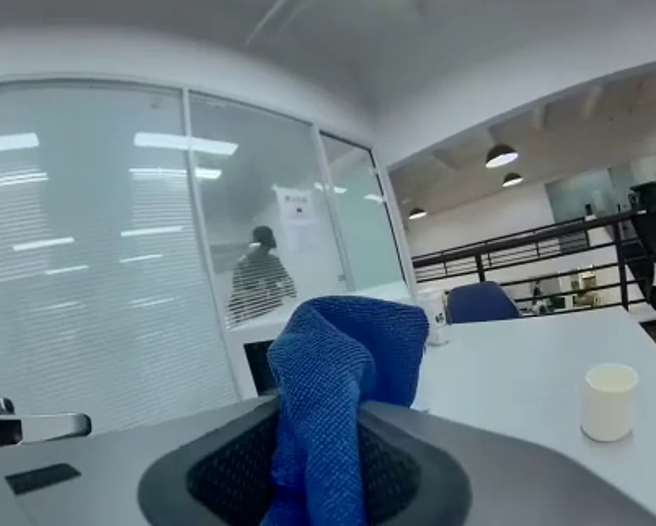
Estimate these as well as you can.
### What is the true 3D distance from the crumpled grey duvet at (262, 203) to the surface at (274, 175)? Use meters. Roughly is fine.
I can't tell, because I don't see any crumpled grey duvet.

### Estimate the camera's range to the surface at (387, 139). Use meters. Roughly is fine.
Somewhere near 2.5 meters.

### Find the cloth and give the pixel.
(333, 402)

